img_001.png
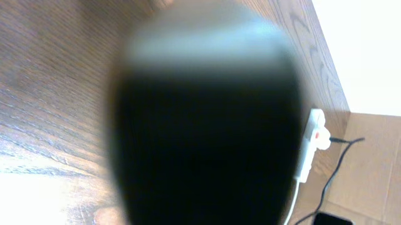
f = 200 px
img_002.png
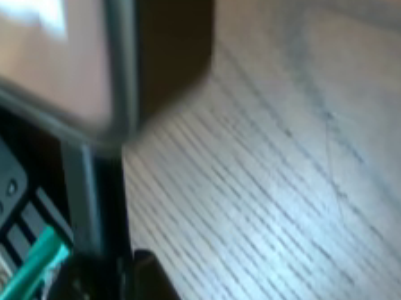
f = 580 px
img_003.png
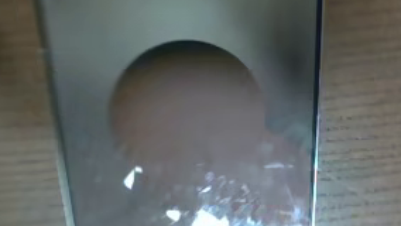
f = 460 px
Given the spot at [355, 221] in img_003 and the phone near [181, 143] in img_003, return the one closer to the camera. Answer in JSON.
{"answer": "phone near [181, 143] in img_003"}
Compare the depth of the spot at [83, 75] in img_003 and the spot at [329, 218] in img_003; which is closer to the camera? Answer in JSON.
{"answer": "spot at [83, 75] in img_003"}
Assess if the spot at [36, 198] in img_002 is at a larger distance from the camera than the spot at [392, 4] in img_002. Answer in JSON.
{"answer": true}
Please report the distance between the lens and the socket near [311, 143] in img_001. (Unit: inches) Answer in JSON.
{"answer_in": 21.6}
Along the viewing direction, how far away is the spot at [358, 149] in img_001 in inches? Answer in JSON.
{"answer_in": 32.7}
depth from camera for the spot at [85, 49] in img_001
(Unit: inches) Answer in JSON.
{"answer_in": 7.5}
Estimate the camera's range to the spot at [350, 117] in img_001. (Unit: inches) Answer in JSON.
{"answer_in": 35.8}
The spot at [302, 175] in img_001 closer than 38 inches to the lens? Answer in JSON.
{"answer": true}
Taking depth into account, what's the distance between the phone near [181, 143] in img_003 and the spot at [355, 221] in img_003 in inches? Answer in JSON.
{"answer_in": 2.8}
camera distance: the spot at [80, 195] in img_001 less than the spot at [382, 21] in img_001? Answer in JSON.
{"answer": true}
